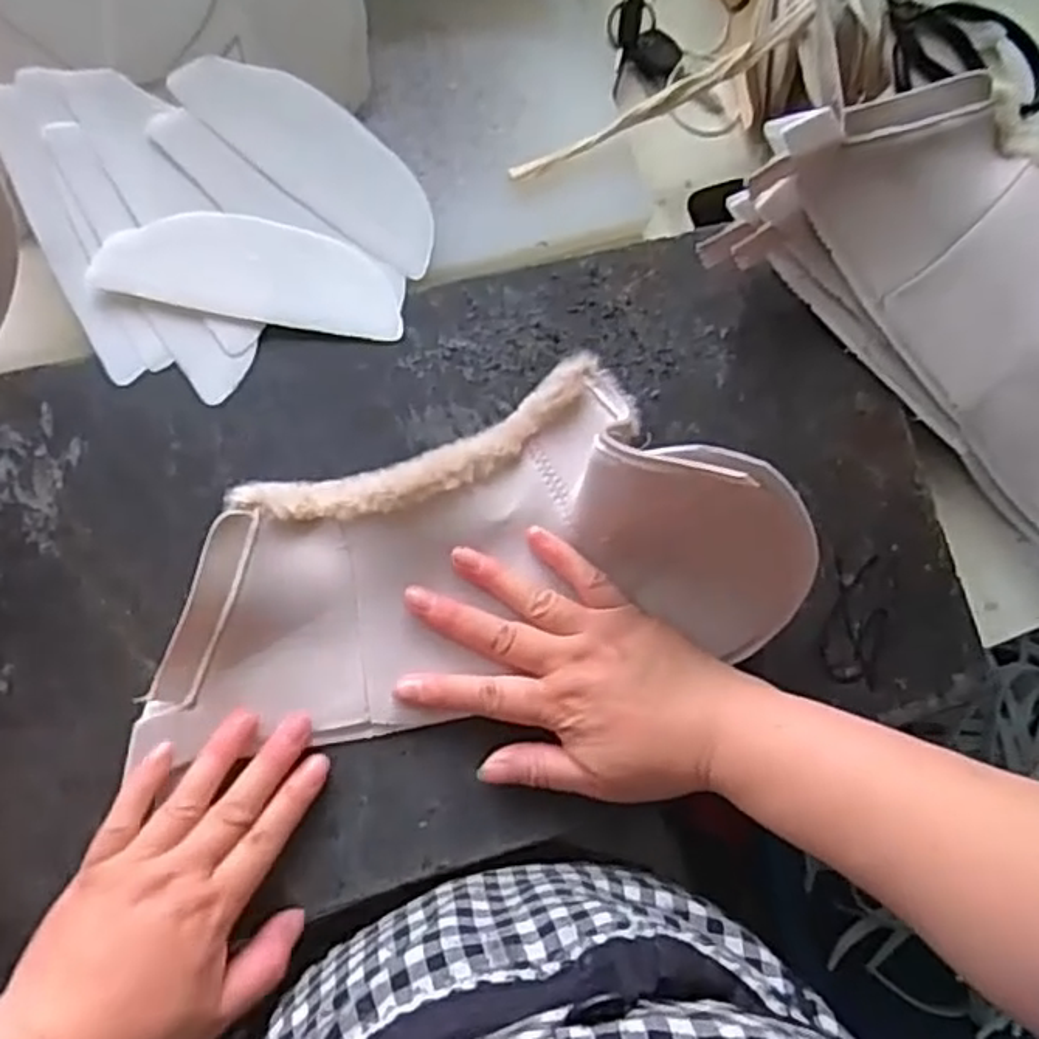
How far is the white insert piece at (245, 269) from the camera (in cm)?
46.0
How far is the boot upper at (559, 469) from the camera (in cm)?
42.4
